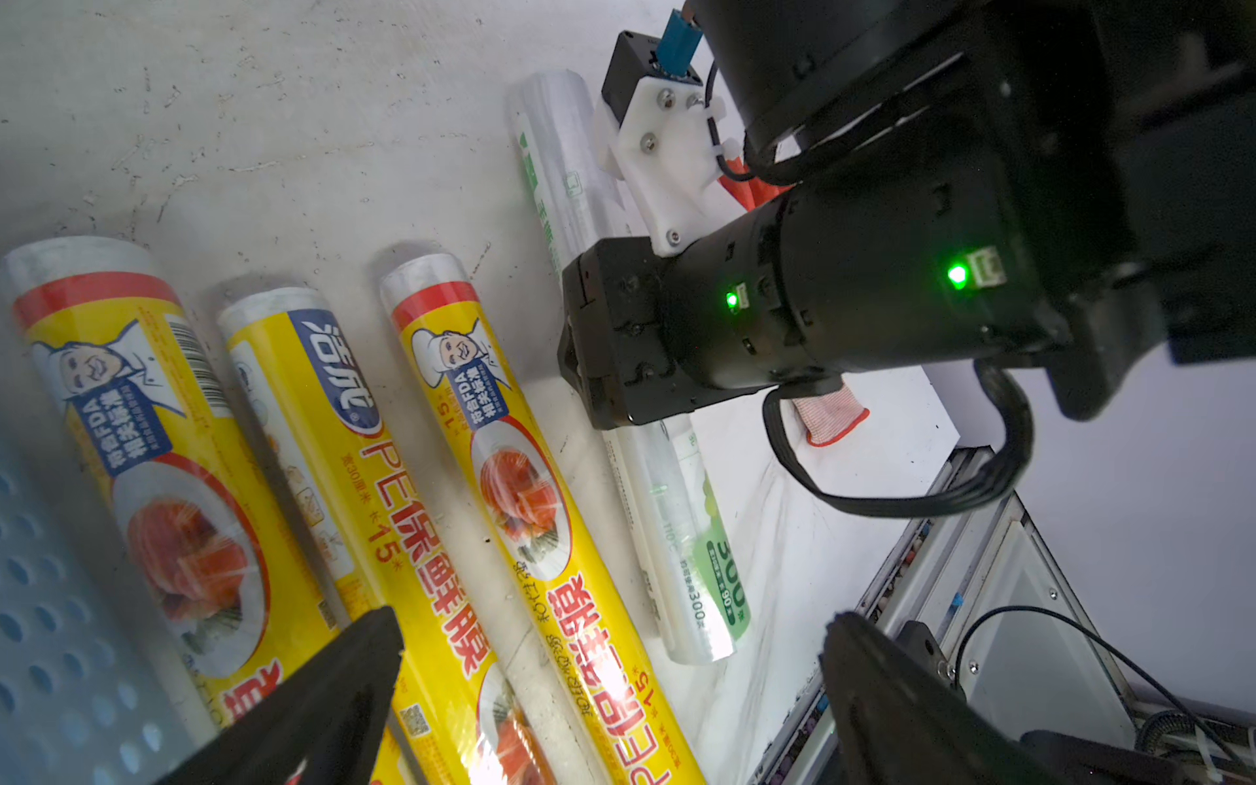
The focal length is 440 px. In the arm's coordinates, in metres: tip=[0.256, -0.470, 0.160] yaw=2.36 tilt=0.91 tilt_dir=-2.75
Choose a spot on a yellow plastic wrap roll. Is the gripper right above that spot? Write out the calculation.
Yellow plastic wrap roll: pixel (468, 383)
Where the gripper would land: (490, 592)
Gap right in the picture: about -0.025 m
Gap up in the picture: about 0.082 m
Picture right, in the arm's axes = (cos(yaw), sin(yaw)) = (cos(2.36), sin(2.36)) = (-0.710, 0.704)
Picture up, in the arm's axes = (-sin(yaw), cos(yaw)) = (-0.704, -0.710)
Move = gap right * picture right + gap up * picture up = -0.025 * (-0.710, 0.704) + 0.082 * (-0.704, -0.710) = (-0.040, -0.076) m
Target = tip + move = (0.256, -0.470) + (-0.040, -0.076) = (0.216, -0.546) m
Length of the move = sqrt((-0.040)^2 + (-0.076)^2) = 0.086 m
Lined up (within 0.02 m)? 0.086 >= 0.02, so no
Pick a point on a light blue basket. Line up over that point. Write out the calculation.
Light blue basket: pixel (106, 742)
Where the gripper would land: (490, 592)
Gap right in the picture: about -0.113 m
Gap up in the picture: about -0.031 m
Picture right, in the arm's axes = (cos(yaw), sin(yaw)) = (cos(2.36), sin(2.36)) = (-0.710, 0.704)
Picture up, in the arm's axes = (-sin(yaw), cos(yaw)) = (-0.704, -0.710)
Move = gap right * picture right + gap up * picture up = -0.113 * (-0.710, 0.704) + (-0.031) * (-0.704, -0.710) = (0.102, -0.058) m
Target = tip + move = (0.256, -0.470) + (0.102, -0.058) = (0.358, -0.528) m
Length of the move = sqrt(0.102^2 + (-0.058)^2) = 0.117 m
Lined up before moving (within 0.02 m)? 0.117 >= 0.02, so no
